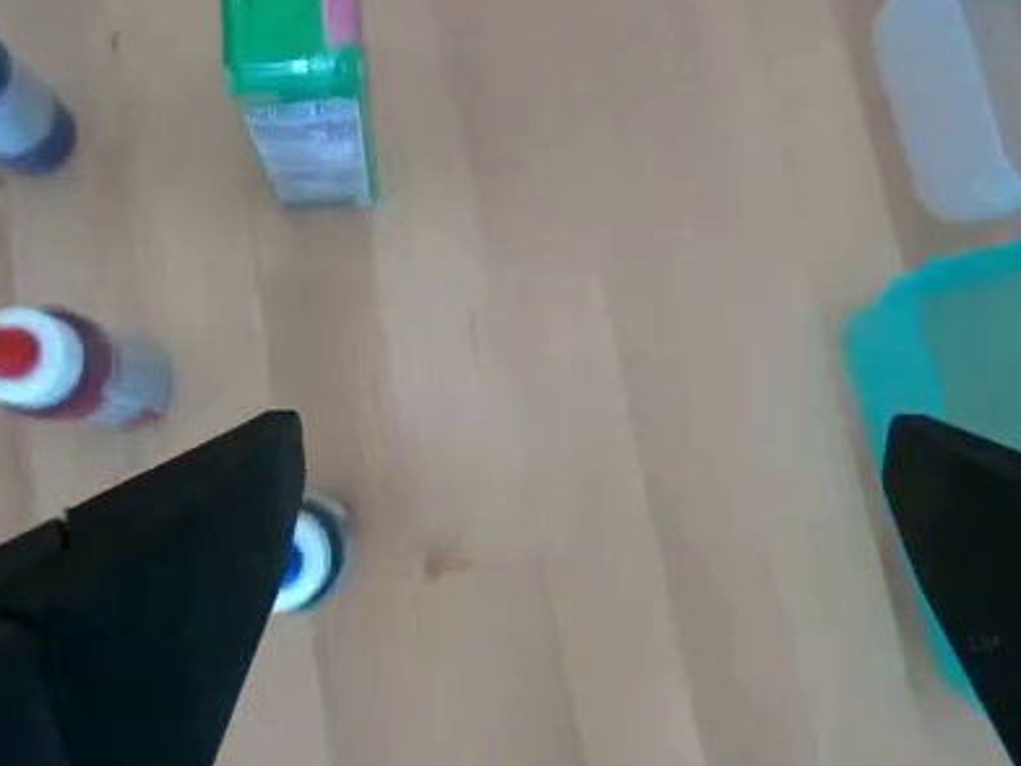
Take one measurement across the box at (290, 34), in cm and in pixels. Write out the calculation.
Real size: about 3.9 cm
Opposite edges: (221, 41), (361, 28)
Size in pixels = sqrt((361 - 221)^2 + (41 - 28)^2) = 141 px
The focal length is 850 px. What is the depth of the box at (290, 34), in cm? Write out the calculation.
Depth = focal length * real size / size in pixels = 850 * 3.9 / 141 = 23.5 cm
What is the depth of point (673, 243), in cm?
37.2
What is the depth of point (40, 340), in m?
0.24
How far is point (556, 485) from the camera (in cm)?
34.7
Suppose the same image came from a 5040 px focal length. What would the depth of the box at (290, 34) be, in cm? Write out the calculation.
Depth = focal length * real size / size in pixels = 5040 * 3.9 / 141 = 139.4 cm
